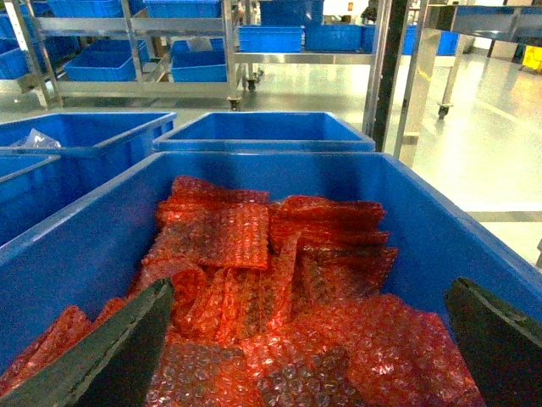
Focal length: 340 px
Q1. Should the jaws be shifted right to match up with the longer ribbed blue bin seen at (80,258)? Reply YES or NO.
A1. NO

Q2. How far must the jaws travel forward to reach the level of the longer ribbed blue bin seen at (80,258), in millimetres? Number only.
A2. 152

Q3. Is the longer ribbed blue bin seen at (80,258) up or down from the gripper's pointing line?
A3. down

